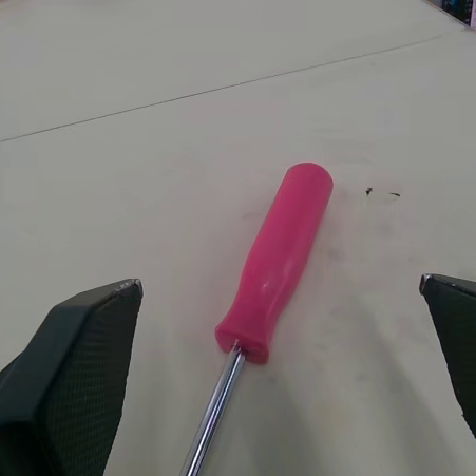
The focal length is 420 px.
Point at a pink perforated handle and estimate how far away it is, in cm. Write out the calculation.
Location: (280, 250)
Edge pixels: (251, 250), (302, 270)
Size in pixels = √((302 - 251)² + (270 - 250)²) = 55 px
Physical size ≈ 2.0 cm
Distance from the camera = focal length × physical size / size in pixels = 420 × 2.0 / 55 = 15.3 cm
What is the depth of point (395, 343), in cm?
13.4
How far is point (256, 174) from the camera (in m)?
0.192
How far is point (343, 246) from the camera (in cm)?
16.2
